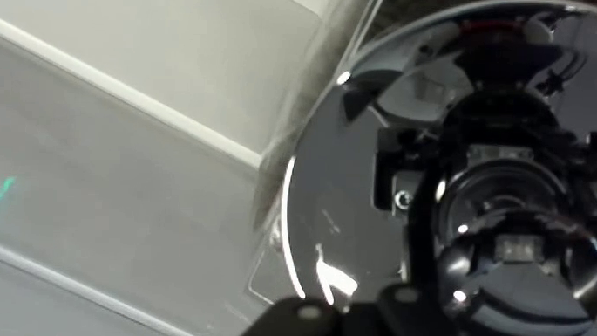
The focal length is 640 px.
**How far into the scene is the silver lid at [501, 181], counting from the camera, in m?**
Maybe 0.153 metres.

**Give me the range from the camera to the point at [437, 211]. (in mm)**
About 157 millimetres.

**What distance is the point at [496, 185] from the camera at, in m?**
The depth is 0.153 metres.

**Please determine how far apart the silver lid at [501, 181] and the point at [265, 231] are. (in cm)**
~10.7 centimetres

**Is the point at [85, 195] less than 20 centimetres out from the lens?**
nope

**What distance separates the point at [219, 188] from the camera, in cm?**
It's about 37.2 centimetres away.

